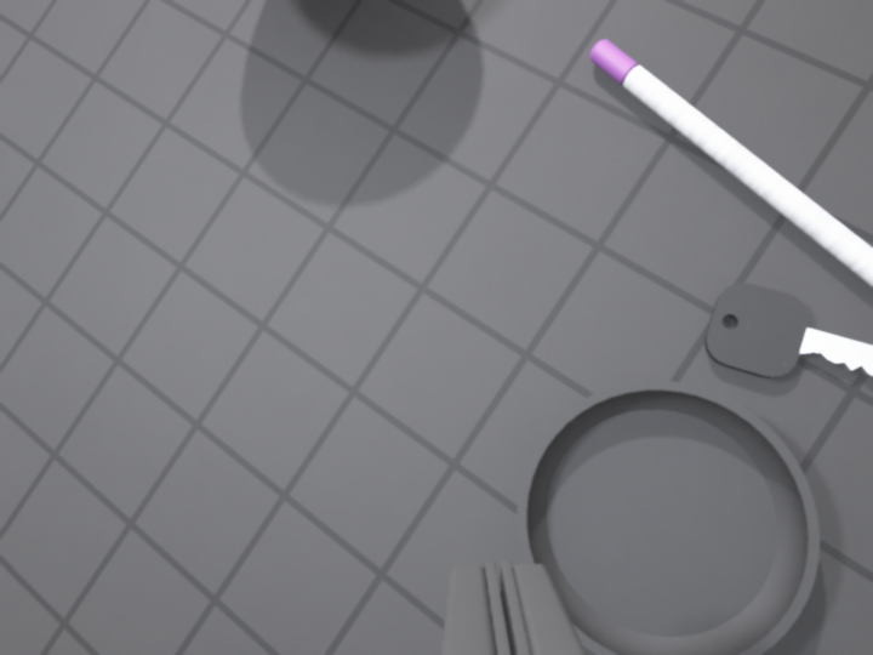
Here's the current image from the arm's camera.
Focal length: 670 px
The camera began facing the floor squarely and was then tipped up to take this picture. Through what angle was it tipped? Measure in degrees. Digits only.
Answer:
16
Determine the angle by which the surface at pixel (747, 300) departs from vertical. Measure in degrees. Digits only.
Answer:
90
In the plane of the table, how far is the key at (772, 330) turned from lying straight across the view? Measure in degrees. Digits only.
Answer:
20
